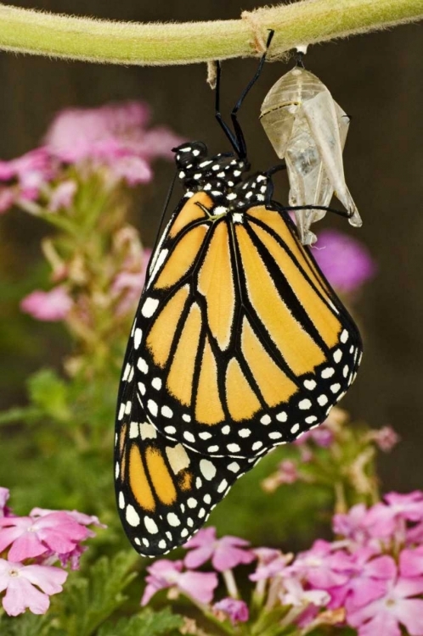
What would the translucent pupal case measure tip to tip, in cm?
Answer:
2.2 centimetres
how far between the translucent pupal case at pixel (309, 144) and the monarch butterfly at pixel (221, 346)
[cm]
Answer:
4.4 centimetres
Depth-wise, which is further back, the monarch butterfly or the translucent pupal case?
Answer:
The monarch butterfly
